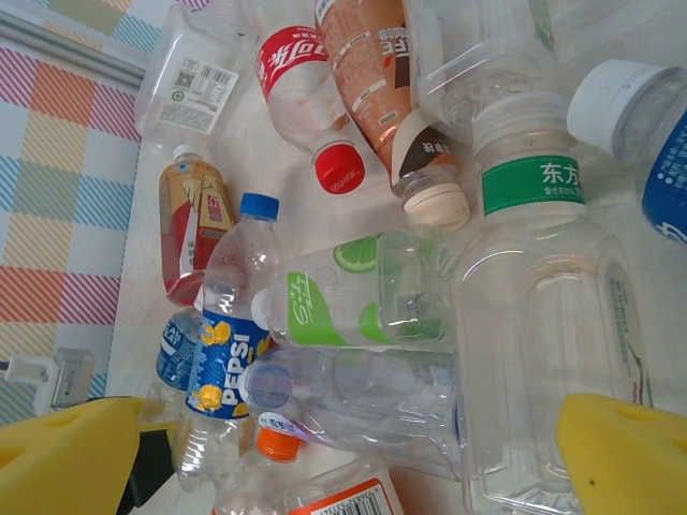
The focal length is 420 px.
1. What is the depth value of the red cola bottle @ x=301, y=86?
28.3 centimeters
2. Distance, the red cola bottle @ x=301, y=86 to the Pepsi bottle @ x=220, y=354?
19.3 centimeters
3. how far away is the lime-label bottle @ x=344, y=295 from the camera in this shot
21.0 centimeters
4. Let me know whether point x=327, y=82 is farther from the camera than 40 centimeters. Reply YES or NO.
NO
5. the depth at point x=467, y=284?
16.7 centimeters
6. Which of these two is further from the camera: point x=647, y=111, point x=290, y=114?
point x=290, y=114
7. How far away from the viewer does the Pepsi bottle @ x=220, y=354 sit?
29.6 centimeters
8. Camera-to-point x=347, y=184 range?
26.8 centimeters
